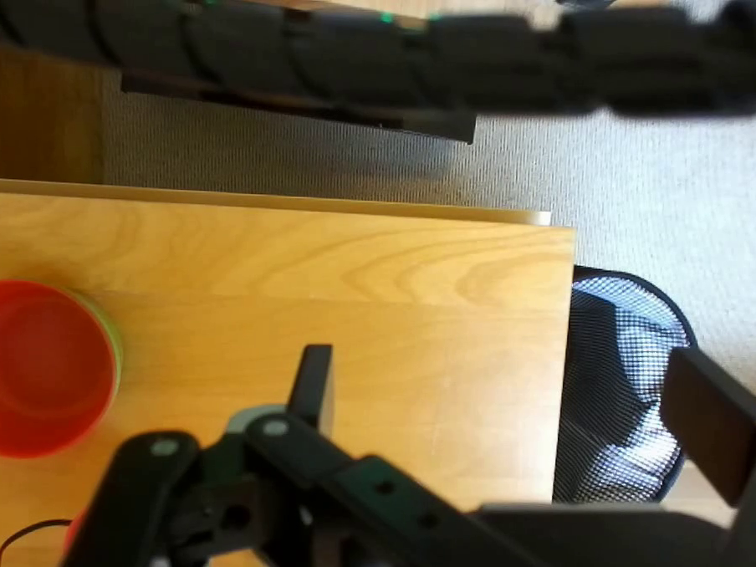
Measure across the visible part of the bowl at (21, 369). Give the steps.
Actual size ≈ 11.9 cm
Edges: (19, 280), (19, 457)
Size in pixels = 457 − 280 = 177 px
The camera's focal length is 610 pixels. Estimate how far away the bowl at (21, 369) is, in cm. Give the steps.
Depth = focal length × actual size ÷ size in pixels = 610 × 11.9 ÷ 177 = 41.0 cm
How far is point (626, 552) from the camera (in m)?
0.086
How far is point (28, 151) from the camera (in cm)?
114.8
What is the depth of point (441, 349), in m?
0.479
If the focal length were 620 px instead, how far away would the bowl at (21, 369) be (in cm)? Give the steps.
Depth = focal length × actual size ÷ size in pixels = 620 × 11.9 ÷ 177 = 41.7 cm
